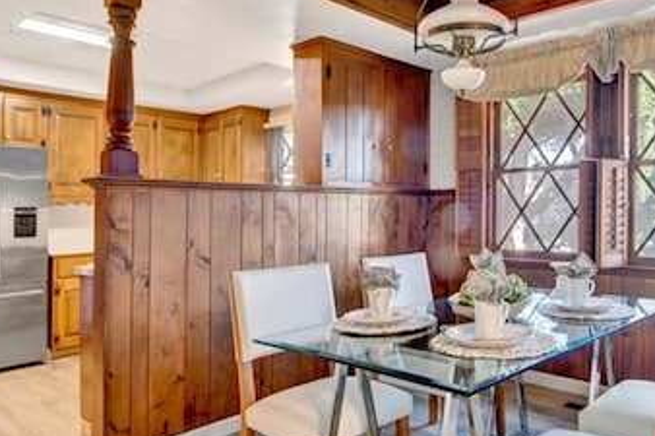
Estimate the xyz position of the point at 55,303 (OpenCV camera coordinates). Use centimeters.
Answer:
(-216, 71, 499)

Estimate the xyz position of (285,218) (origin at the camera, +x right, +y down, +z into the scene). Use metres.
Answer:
(-0.22, 0.00, 3.30)

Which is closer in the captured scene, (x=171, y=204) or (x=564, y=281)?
(x=564, y=281)

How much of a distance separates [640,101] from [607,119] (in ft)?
0.70

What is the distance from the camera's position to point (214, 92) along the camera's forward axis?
18.1 feet

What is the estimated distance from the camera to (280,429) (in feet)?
6.55

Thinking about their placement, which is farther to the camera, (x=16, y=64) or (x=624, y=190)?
(x=16, y=64)

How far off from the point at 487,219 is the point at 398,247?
0.71 m

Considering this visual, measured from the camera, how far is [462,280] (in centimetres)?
384

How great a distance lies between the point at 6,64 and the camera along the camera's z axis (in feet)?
15.8

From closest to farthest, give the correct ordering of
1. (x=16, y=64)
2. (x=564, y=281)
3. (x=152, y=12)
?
1. (x=564, y=281)
2. (x=152, y=12)
3. (x=16, y=64)

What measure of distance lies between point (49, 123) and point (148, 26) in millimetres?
2061

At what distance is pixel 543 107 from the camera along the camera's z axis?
3415 millimetres

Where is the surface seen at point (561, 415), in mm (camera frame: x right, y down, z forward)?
(1324, 1128, 2779)

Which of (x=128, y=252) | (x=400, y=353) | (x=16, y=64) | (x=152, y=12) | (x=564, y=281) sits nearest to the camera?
(x=400, y=353)

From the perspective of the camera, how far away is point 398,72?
12.9 ft

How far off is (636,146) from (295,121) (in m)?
2.22

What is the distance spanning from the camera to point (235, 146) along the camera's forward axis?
5735mm

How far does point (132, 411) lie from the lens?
2.73 m

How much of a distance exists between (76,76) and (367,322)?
4.13 metres

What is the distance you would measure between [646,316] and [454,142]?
7.18 ft

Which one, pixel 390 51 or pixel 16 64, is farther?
pixel 16 64

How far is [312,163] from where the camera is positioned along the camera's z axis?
3.58 metres
